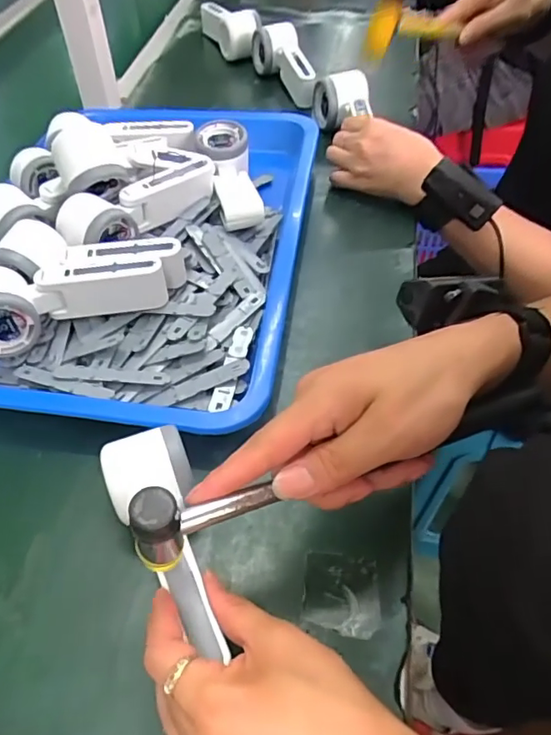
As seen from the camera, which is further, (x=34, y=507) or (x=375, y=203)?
(x=375, y=203)

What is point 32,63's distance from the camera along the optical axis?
40.02 inches

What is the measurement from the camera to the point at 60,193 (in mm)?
524

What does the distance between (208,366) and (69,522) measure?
0.525 ft

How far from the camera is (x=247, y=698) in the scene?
8.43 inches

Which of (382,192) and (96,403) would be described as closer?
(96,403)

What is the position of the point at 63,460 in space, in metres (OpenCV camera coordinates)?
(-0.165, 0.075, 0.391)

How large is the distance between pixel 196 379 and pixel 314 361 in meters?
0.108

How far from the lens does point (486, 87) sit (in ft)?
4.218

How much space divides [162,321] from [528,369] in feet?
0.916

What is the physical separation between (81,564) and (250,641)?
149 mm

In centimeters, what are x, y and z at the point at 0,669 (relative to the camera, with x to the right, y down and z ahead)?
(-16.4, 18.1, 28.1)

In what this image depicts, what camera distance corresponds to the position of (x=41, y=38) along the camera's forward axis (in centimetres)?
104.3

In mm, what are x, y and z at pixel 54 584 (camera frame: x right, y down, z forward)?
(-148, 146, 325)

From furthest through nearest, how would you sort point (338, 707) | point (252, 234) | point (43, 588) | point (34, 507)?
point (252, 234)
point (34, 507)
point (43, 588)
point (338, 707)

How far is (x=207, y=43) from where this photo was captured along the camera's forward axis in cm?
97.2

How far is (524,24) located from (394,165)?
0.957 feet

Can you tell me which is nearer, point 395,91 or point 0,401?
point 0,401

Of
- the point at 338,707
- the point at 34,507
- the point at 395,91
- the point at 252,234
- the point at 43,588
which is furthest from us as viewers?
the point at 395,91

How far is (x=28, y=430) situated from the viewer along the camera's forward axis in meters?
0.407

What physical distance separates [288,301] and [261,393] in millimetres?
123

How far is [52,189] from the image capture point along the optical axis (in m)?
0.524

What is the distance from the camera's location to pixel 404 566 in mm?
340
